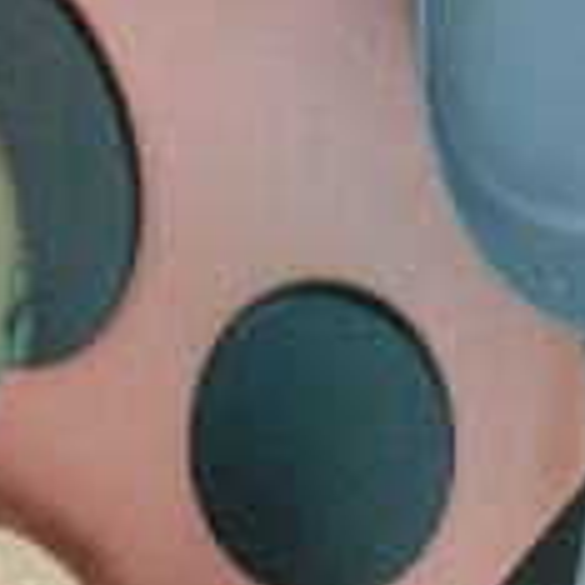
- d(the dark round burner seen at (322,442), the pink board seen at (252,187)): 82 mm
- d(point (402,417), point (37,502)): 164 mm
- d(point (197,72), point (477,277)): 118 mm
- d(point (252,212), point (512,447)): 129 mm
